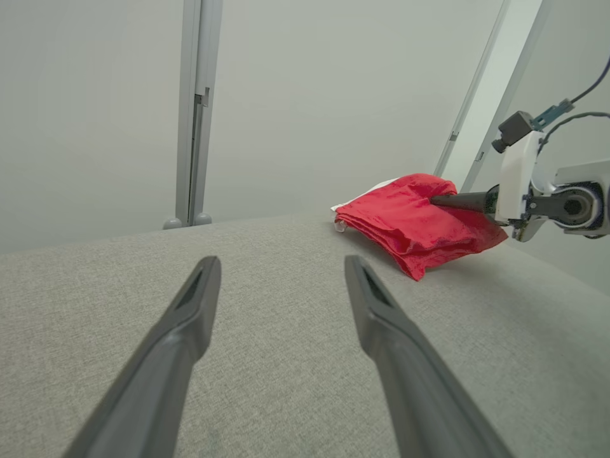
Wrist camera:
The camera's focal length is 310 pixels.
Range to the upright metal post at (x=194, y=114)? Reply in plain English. Seen from the camera, the upright metal post at (x=194, y=114) lies at a depth of 59.5 centimeters.
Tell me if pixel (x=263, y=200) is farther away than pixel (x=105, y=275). Yes.
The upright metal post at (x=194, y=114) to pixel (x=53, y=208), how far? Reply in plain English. The vector from the upright metal post at (x=194, y=114) to pixel (x=53, y=208) has a length of 29.6 centimeters.
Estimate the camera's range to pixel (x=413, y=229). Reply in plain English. The distance between the lens and pixel (x=413, y=229) is 39.9 centimeters.
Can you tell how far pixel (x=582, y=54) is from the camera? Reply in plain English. The photo places pixel (x=582, y=54) at a depth of 96.8 centimeters.
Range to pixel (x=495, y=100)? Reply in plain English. Looking through the camera, pixel (x=495, y=100) is about 116.9 centimeters away.
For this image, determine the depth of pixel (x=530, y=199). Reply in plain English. In this image, the depth of pixel (x=530, y=199) is roughly 31.8 centimeters.
